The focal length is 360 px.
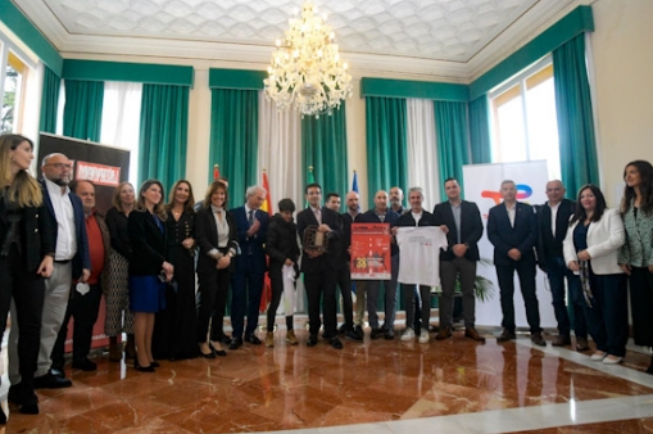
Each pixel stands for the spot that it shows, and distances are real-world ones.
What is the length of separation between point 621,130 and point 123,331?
535cm

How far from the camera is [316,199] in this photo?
3750 millimetres

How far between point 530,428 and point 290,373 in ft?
4.92

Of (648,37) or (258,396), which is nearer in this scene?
(258,396)

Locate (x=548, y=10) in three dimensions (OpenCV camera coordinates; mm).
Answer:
(2911, -2720, 4978)

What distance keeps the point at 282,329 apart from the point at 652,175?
371cm

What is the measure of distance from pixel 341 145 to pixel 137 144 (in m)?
3.21

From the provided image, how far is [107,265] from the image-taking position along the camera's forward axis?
2.83 metres

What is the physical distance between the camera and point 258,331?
419 centimetres

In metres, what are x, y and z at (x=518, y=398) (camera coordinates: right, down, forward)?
(1.13, 1.07, 2.23)

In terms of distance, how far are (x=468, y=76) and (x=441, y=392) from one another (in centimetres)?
590

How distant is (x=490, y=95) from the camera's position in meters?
6.32

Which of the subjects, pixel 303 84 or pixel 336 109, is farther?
pixel 336 109

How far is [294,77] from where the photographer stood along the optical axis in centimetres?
383

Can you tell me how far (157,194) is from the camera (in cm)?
281

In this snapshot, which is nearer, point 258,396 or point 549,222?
point 258,396

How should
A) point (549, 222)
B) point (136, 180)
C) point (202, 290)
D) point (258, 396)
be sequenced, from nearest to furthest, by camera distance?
point (258, 396) → point (202, 290) → point (549, 222) → point (136, 180)

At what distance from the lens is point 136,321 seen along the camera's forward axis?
2597mm

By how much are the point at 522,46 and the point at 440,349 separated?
4.55 meters

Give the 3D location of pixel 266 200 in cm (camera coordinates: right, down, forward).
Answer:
(-90, -24, 531)

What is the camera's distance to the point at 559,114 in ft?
15.5

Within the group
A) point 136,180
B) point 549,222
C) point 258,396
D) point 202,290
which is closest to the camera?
point 258,396

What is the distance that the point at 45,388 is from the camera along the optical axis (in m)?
2.26
